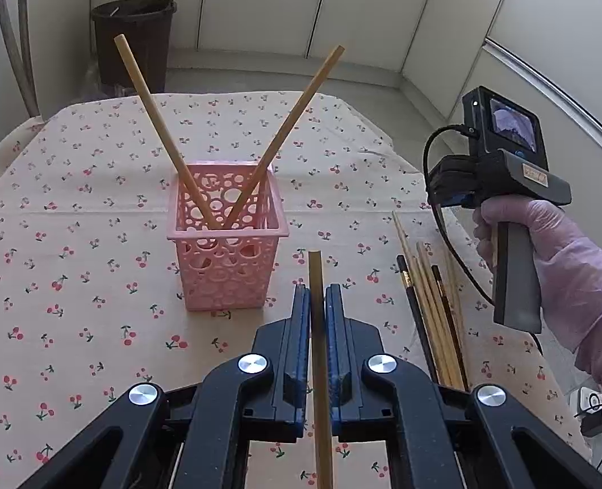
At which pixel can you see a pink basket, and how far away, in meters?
(229, 260), 0.237 meters

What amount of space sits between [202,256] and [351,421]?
7.08 inches

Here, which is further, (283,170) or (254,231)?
(283,170)

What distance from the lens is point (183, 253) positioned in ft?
0.732

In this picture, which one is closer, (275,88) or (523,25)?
(523,25)

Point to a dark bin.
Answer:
[136, 38]

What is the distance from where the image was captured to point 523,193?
226mm

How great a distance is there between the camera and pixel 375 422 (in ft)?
0.229

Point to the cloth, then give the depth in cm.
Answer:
(65, 294), 26.1 cm

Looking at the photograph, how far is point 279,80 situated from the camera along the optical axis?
1183 mm

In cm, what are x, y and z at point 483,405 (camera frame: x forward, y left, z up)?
(6.4, -3.9, -3.7)

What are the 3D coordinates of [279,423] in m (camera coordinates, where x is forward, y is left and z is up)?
(0.068, 0.005, -0.039)

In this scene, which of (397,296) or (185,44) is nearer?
(397,296)

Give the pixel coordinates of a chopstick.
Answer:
[321, 408]

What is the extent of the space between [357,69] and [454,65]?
413mm

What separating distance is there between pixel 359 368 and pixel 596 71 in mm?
855

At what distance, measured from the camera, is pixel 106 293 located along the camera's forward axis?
27.4 cm

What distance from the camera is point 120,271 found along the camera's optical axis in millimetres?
292

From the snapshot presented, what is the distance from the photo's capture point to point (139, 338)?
0.845 ft

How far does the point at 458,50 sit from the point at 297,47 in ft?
1.896

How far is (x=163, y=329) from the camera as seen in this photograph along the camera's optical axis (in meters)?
0.269
